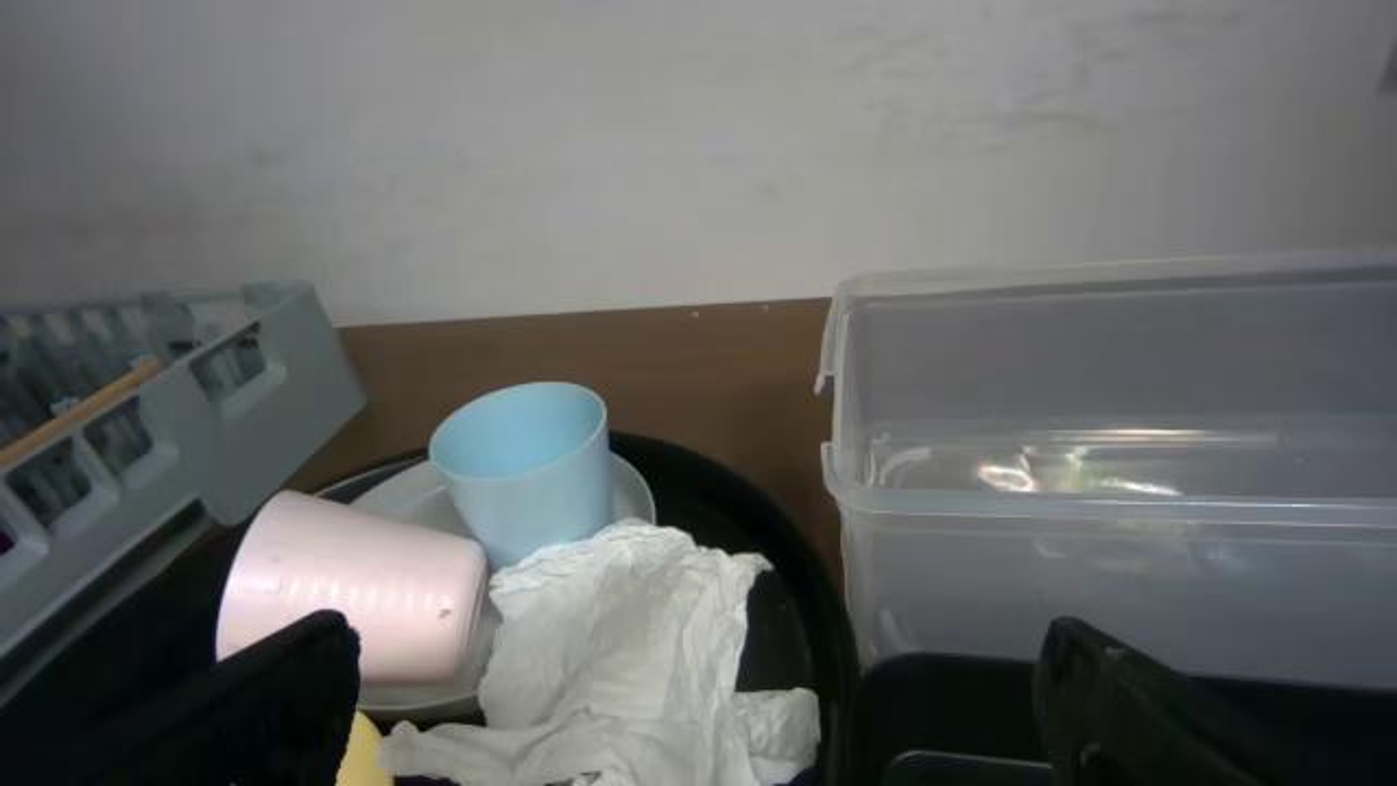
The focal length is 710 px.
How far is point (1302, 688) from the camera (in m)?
0.20
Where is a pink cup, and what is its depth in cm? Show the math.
Position in the image: (365, 566)
Edges: (232, 569), (471, 629)
Size in pixels = sqrt((471 - 232)^2 + (629 - 569)^2) = 246 px
Real size ≈ 9.5 cm
Distance = focal length * real size / size in pixels = 710 * 9.5 / 246 = 27.4 cm
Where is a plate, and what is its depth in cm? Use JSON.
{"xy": [409, 498], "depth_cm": 40.9}
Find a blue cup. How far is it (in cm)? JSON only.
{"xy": [520, 450], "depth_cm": 34.7}
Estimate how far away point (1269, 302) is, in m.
0.33
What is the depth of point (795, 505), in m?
0.38
